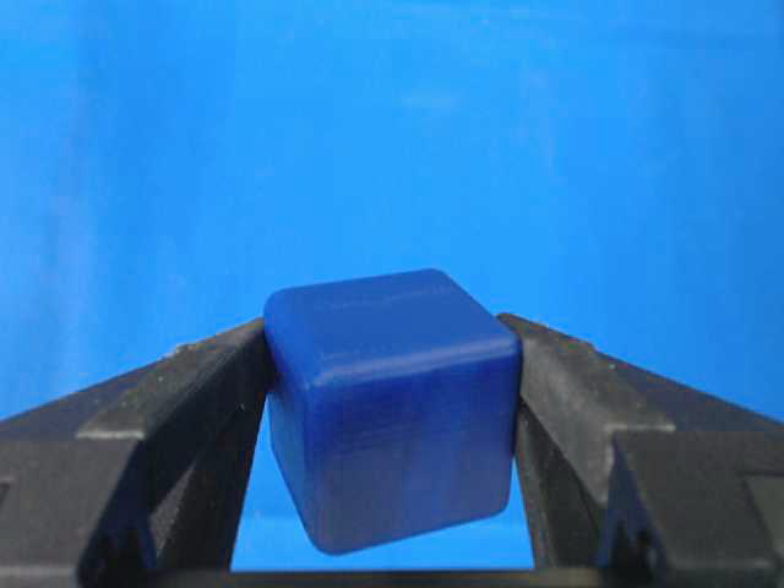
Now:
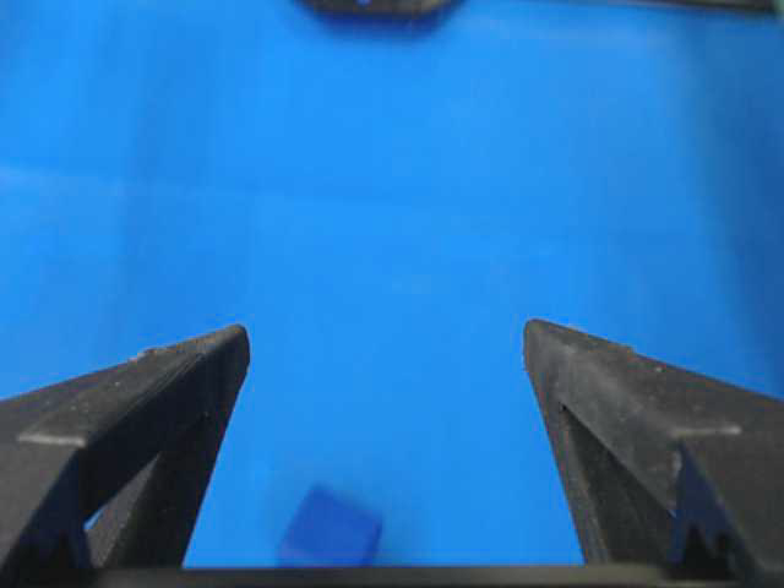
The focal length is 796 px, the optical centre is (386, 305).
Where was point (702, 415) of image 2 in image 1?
on the gripper
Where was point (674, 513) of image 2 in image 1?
on the gripper
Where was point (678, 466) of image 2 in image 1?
on the gripper
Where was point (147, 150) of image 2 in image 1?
out of view
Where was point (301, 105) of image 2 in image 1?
out of view
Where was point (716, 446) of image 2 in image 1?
on the gripper
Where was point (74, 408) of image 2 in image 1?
on the gripper
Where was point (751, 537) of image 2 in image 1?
on the gripper
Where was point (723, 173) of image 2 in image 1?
out of view
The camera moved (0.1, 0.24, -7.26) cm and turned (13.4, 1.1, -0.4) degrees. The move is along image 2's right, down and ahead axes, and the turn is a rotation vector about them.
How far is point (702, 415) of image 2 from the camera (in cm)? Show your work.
Match in image 1: it moves with the camera, so can't triangulate
Depth by eye: about 9.4 cm
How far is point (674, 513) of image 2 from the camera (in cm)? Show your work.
Match in image 1: it moves with the camera, so can't triangulate
Depth by eye: about 9.2 cm
